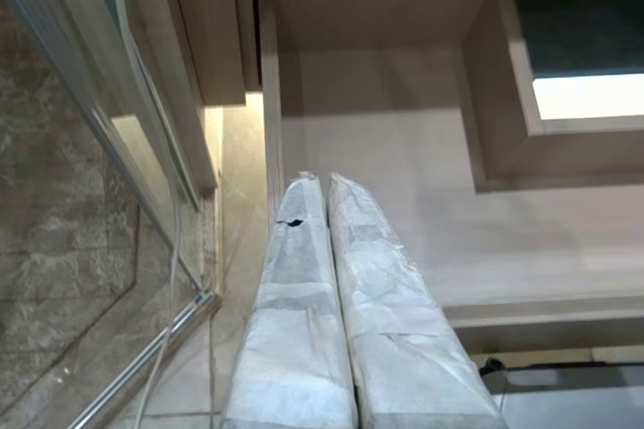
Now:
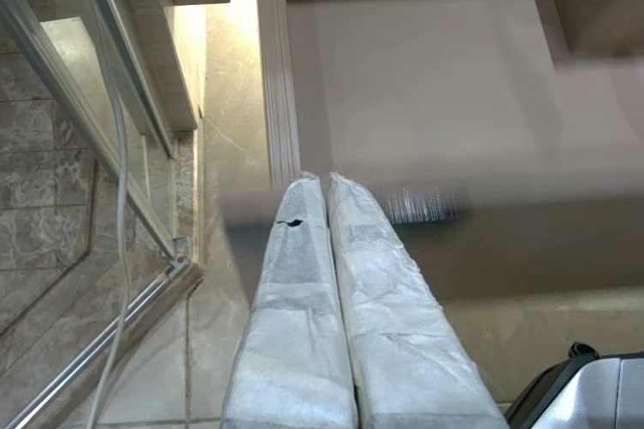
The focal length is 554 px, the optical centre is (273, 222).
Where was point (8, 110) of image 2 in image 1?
[68, 170]
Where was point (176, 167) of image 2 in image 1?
[202, 218]
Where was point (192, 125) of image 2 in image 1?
[214, 184]
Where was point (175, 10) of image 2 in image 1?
[205, 109]
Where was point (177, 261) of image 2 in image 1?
[204, 293]
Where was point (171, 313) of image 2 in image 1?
[198, 331]
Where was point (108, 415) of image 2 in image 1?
[151, 408]
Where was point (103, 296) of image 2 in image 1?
[147, 318]
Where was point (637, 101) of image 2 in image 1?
[531, 191]
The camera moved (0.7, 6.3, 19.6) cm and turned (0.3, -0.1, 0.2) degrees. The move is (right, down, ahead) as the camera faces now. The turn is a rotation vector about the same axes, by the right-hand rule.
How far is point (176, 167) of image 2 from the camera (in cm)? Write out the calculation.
Same point in image 1: (202, 218)
Lens distortion: small
Without the rotation = (202, 218) rotated by (-0.3, 0.1, -0.2) degrees = (203, 221)
Shift in y = 221 − 167 = 54 px
Pixels from centre = 221 − 222 = -1 px
Depth = (focal length × move down − pixels from centre × move ahead) / shift = (554 × 6.3 − (-1) × 19.6) / 54 = (3490.2 − (-19.6)) / 54 = 3509.8 / 54 = 65.0 cm
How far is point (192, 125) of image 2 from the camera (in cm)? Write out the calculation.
Same point in image 1: (214, 184)
Lens distortion: small
Without the rotation = (214, 184) rotated by (-0.3, 0.1, -0.2) degrees = (215, 187)
Shift in y = 187 − 125 = 62 px
Pixels from centre = 187 − 222 = -35 px
Depth = (focal length × move down − pixels from centre × move ahead) / shift = (554 × 6.3 − (-35) × 19.6) / 62 = (3490.2 − (-686)) / 62 = 4176.2 / 62 = 67.4 cm
